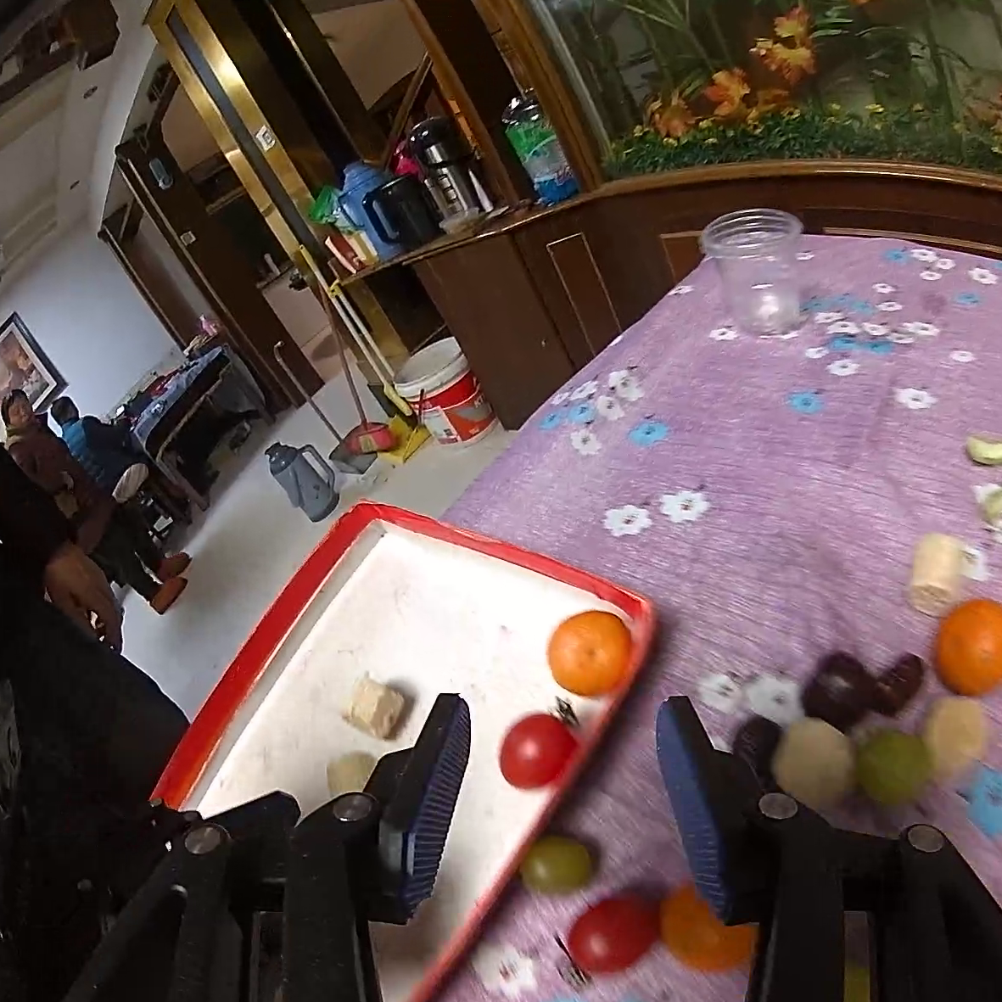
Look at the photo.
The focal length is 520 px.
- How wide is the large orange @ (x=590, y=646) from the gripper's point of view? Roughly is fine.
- 0.03 metres.
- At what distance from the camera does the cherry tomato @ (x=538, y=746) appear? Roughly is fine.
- 0.19 metres.
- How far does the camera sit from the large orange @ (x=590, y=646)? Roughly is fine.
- 0.20 metres.
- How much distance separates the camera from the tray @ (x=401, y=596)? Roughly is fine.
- 0.29 metres.
